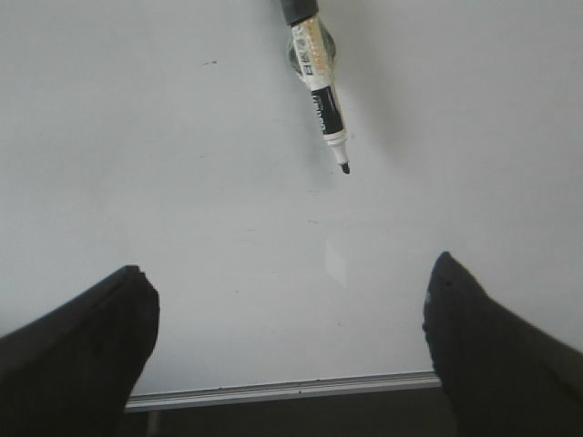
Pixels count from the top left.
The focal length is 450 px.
Input: The spot at pixel x=90, y=182 — depth in cm? Roughly is fine. Use a full sentence.
Output: The camera depth at the spot at pixel x=90, y=182 is 31 cm.
Input: Report the point-to-point distance between the spot at pixel x=97, y=181 and the spot at pixel x=18, y=233. Report lengths in cm. Roughly is fine. Use a full sentence.
Output: The straight-line distance between the spot at pixel x=97, y=181 and the spot at pixel x=18, y=233 is 7 cm.
Input: What's the depth of the spot at pixel x=238, y=219 in this frame in cm? Roughly is fine. Use a full sentence.
Output: In camera coordinates, the spot at pixel x=238, y=219 has a depth of 33 cm.
Input: Depth of the spot at pixel x=18, y=233 from the viewer in cm? Roughly is fine. Use a full sentence.
Output: From the viewpoint of this photo, the spot at pixel x=18, y=233 is 32 cm away.
Input: Please report the distance between the lens and the spot at pixel x=414, y=23. Report lengths in cm. Roughly is fine. Use a full sentence.
Output: The distance between the camera and the spot at pixel x=414, y=23 comes out to 28 cm.
Input: How much more distant than the spot at pixel x=445, y=380 is the spot at pixel x=97, y=181 in cm? Roughly is fine. Use a full sentence.
Output: The depth of the spot at pixel x=97, y=181 minus the depth of the spot at pixel x=445, y=380 comes out to 21 cm.
